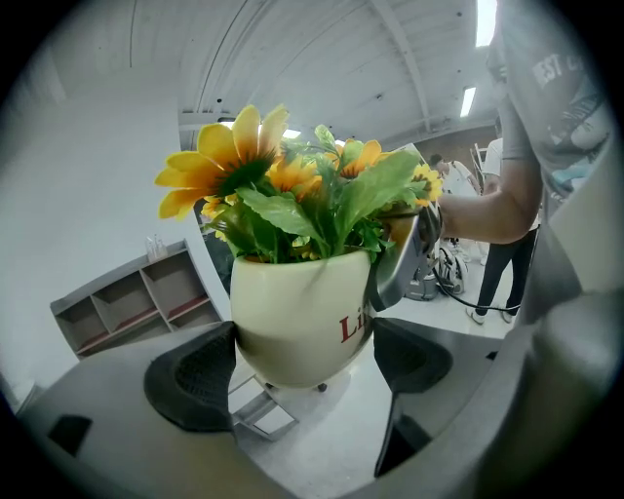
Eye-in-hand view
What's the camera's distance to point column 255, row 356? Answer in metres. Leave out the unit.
0.089

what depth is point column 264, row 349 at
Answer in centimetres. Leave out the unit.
8.4

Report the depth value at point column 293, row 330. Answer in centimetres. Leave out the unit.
7.9

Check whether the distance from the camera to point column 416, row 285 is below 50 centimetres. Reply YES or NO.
NO

